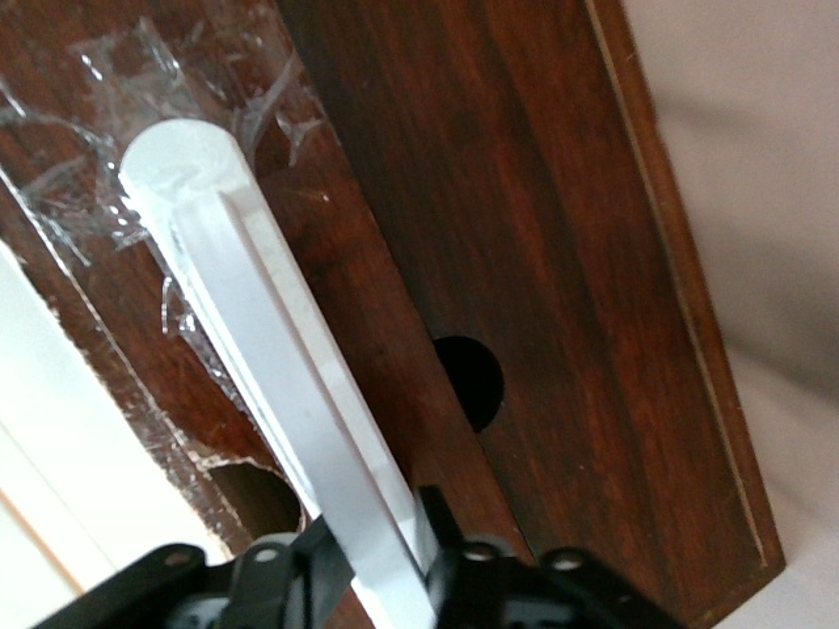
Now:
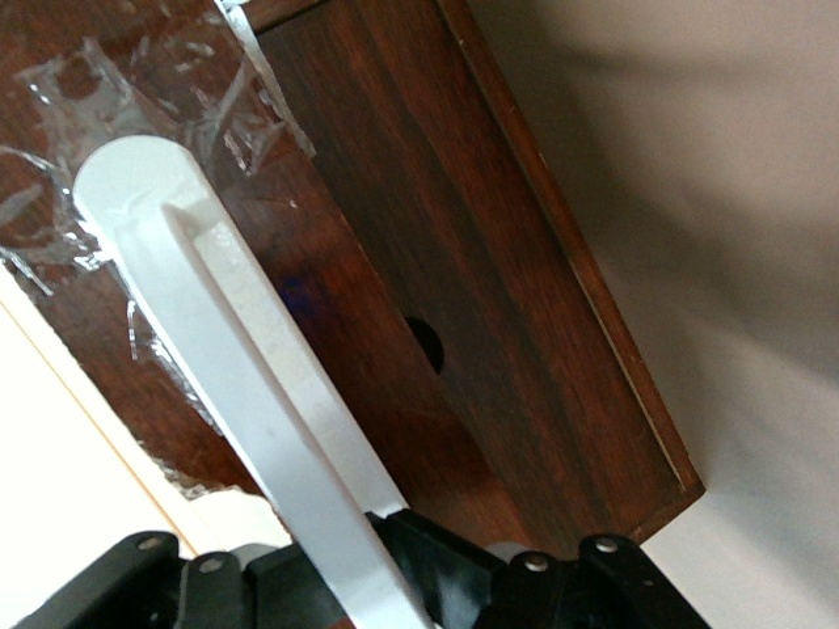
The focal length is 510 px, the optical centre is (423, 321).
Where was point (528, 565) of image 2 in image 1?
on the gripper
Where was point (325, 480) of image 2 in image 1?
moved
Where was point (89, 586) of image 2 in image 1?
on the gripper
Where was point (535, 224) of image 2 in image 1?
[640, 222]
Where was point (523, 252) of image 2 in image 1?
[621, 258]
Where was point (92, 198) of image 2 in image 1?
moved
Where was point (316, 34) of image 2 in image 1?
out of view
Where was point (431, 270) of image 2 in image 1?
[501, 274]
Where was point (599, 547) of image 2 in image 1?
on the gripper
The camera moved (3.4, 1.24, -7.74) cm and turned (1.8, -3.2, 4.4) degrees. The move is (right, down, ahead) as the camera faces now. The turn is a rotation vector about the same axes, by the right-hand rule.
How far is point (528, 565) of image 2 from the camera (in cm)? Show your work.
In image 1: it moves with the camera, so can't triangulate
Estimated depth ≈ 10.7 cm
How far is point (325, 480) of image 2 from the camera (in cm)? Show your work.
In image 1: it moved, so can't triangulate
Estimated depth ≈ 10.9 cm
